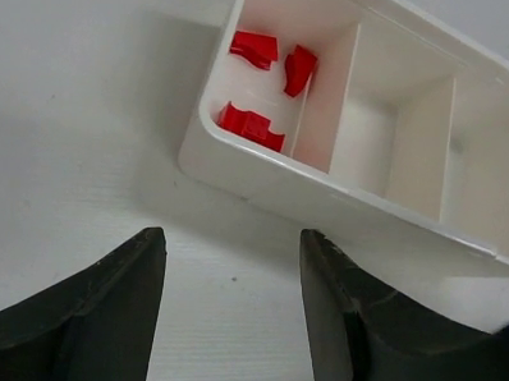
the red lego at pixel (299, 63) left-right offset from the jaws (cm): 3.7 right
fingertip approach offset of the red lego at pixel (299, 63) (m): 0.218
